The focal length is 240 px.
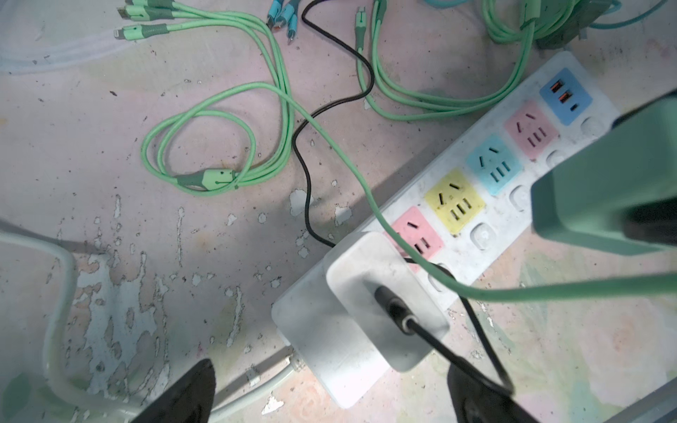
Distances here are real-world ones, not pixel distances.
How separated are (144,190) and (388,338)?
196 millimetres

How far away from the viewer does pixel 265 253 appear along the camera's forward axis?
0.600 feet

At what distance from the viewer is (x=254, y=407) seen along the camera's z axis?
0.171 metres

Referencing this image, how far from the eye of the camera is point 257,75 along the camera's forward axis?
196 millimetres

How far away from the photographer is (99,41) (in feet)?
0.613

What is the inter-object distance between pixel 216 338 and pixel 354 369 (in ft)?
0.333

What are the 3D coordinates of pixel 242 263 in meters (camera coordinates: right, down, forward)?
(-0.066, 0.023, 0.180)

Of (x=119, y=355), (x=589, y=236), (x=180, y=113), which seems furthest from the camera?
(x=180, y=113)

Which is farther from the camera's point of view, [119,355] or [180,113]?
[180,113]

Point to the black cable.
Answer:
(308, 179)

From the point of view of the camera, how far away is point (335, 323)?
0.153m

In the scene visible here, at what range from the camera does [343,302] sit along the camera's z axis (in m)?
0.097

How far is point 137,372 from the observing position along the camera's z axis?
0.547 ft

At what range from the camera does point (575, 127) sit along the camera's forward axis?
18.4 centimetres

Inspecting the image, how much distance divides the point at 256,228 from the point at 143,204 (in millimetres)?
85

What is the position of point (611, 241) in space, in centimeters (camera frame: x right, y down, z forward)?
(9.4, 0.3, 7.9)

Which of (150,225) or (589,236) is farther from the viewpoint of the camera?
(150,225)

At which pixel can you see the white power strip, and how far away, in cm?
(502, 220), 17.0 cm

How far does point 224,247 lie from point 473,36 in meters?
0.282

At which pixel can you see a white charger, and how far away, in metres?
(370, 293), 0.098 metres
